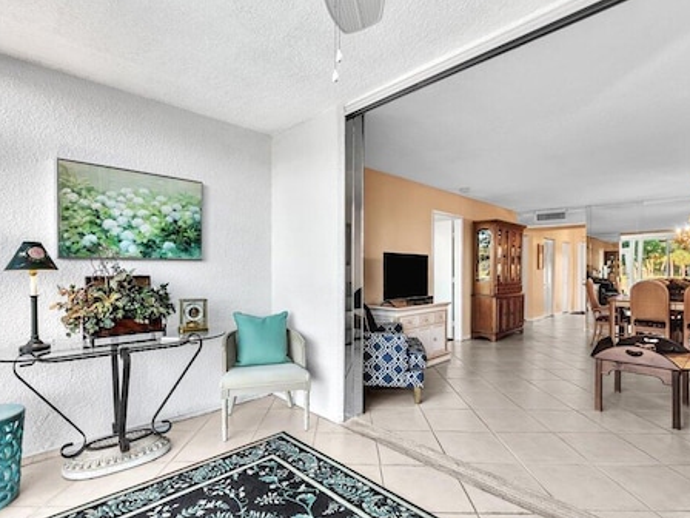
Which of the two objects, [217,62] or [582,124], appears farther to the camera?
[582,124]

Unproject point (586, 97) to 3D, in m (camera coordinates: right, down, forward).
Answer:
(1.90, -1.25, 2.92)

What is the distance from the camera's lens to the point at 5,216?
2.21 m

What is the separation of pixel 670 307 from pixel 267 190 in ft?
16.9

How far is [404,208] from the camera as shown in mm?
5178

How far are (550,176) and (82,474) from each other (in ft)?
19.6

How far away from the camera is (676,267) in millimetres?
6781

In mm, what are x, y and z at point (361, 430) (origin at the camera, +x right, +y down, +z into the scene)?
(123, 1324, 2664)

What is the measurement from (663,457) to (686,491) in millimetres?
409

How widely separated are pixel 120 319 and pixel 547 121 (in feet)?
12.5

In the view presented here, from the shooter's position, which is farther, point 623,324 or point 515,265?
point 515,265

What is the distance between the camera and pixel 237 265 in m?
3.27

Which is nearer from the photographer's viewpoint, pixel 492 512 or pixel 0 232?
pixel 492 512

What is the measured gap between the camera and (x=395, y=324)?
12.8 ft

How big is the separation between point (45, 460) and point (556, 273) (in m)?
10.8

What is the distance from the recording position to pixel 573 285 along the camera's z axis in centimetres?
1036

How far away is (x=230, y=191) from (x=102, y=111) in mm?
1056

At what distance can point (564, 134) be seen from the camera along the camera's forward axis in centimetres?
365

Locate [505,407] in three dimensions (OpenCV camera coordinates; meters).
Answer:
(1.42, 1.33, 3.11)

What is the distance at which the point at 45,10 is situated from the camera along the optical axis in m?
1.87

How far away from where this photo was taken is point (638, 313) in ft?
15.3

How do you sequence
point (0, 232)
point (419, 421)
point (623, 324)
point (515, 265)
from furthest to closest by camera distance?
point (515, 265) > point (623, 324) > point (419, 421) > point (0, 232)

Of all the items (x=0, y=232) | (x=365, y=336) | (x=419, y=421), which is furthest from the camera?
(x=365, y=336)
